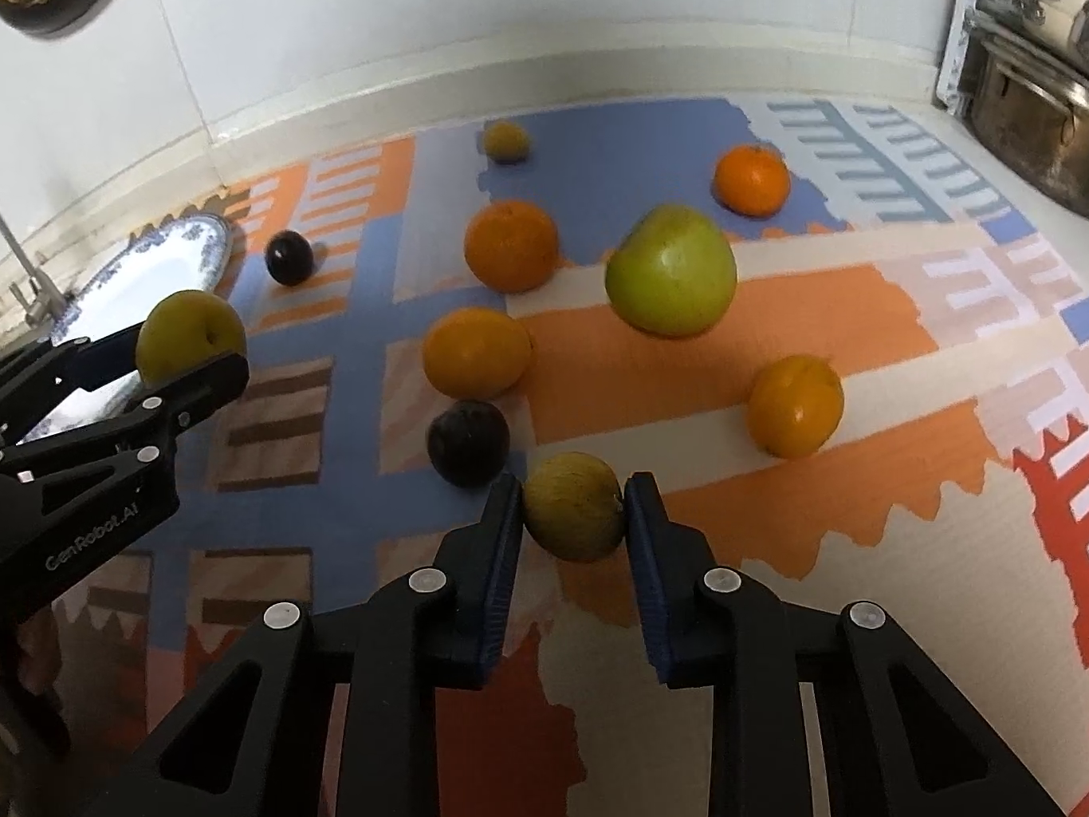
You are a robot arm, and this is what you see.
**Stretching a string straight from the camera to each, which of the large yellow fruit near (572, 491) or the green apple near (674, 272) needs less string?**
the large yellow fruit

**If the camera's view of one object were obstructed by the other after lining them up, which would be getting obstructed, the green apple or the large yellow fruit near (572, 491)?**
the green apple

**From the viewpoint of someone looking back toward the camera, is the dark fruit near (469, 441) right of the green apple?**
yes

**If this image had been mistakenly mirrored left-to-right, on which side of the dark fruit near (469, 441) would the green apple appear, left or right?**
left

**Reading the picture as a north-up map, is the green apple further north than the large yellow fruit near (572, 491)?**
yes

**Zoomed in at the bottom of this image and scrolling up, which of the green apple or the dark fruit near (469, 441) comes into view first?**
the dark fruit

